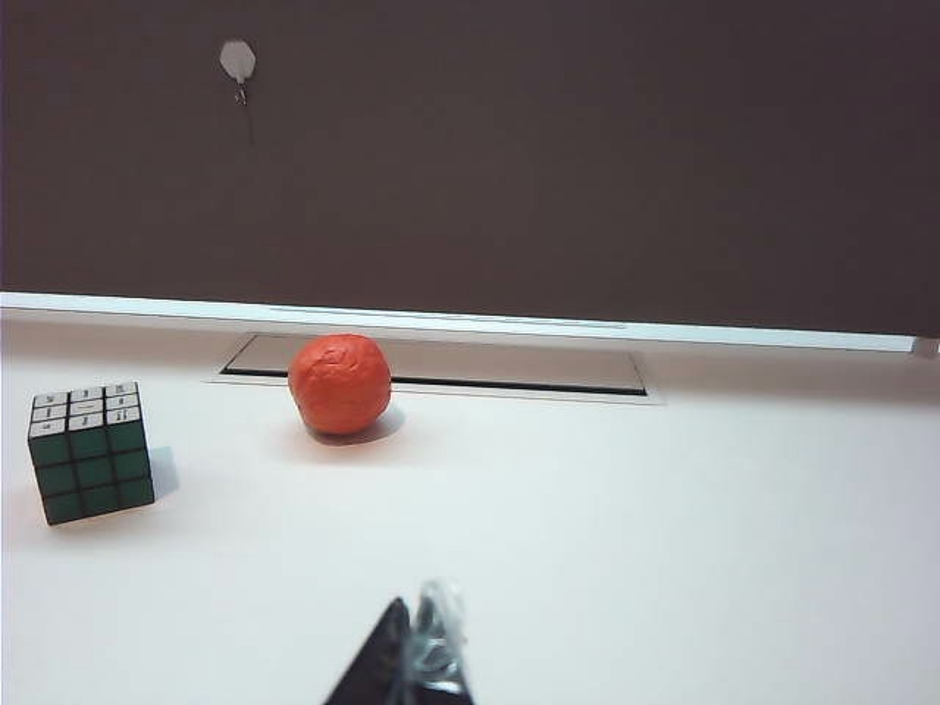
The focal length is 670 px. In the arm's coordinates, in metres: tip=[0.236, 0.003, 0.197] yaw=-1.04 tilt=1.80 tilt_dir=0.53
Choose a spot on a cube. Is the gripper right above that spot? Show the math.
Cube: pixel (85, 441)
Spot straight below the gripper: below the picture
Gap right in the picture ≈ -0.211 m
Gap up in the picture ≈ 0.255 m
Picture right, in the arm's axes = (cos(yaw), sin(yaw)) = (cos(-1.04), sin(-1.04)) = (0.506, -0.862)
Picture up, in the arm's axes = (-sin(yaw), cos(yaw)) = (0.862, 0.506)
Move = gap right * picture right + gap up * picture up = -0.211 * (0.506, -0.862) + 0.255 * (0.862, 0.506) = (0.113, 0.311) m
Goal = tip + move = (0.236, 0.003) + (0.113, 0.311) = (0.349, 0.314) m
Length of the move = sqrt(0.113^2 + 0.311^2) = 0.331 m
Lined up (within 0.02 m)? 0.331 >= 0.02, so no
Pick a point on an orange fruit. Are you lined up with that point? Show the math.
Orange fruit: pixel (338, 375)
Spot straight below the gripper: below the picture
Gap right in the picture ≈ -0.089 m
Gap up in the picture ≈ 0.343 m
Picture right, in the arm's axes = (cos(yaw), sin(yaw)) = (cos(-1.04), sin(-1.04)) = (0.506, -0.862)
Picture up, in the arm's axes = (-sin(yaw), cos(yaw)) = (0.862, 0.506)
Move = gap right * picture right + gap up * picture up = -0.089 * (0.506, -0.862) + 0.343 * (0.862, 0.506) = (0.251, 0.250) m
Goal = tip + move = (0.236, 0.003) + (0.251, 0.250) = (0.487, 0.253) m
Length of the move = sqrt(0.251^2 + 0.250^2) = 0.354 m
Lined up (within 0.02 m)? 0.354 >= 0.02, so no
